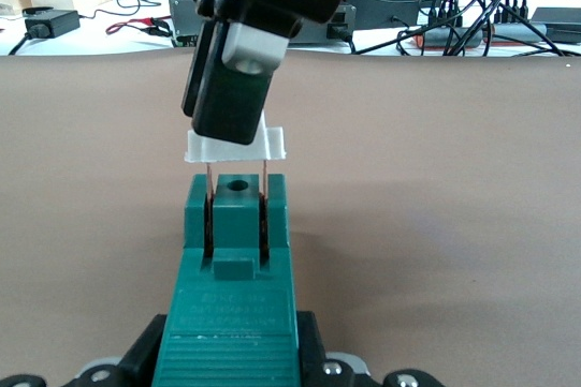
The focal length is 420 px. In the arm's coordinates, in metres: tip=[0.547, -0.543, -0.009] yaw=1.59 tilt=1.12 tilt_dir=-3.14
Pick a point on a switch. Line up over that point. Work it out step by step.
Switch: at (236, 269)
Spot straight below the gripper: (233, 335)
Error right in the image ≈ 0.002 m
Error up in the image ≈ 0.003 m
Image right, in the arm's axes = (cos(yaw), sin(yaw)) = (cos(1.59), sin(1.59)) = (-0.019, 1.000)
Image up, in the arm's axes = (-sin(yaw), cos(yaw)) = (-1.000, -0.019)
Move = error right × image right + error up × image up = 0.002 × (-0.019, 1.000) + 0.003 × (-1.000, -0.019) = (-0.003, 0.002) m
Target = tip + move = (0.547, -0.543) + (-0.003, 0.002) = (0.544, -0.541) m
Length of the move = √((-0.003)² + 0.002²) = 0.004 m
Lined up already (within 0.02 m)? 0.004 < 0.02, so yes
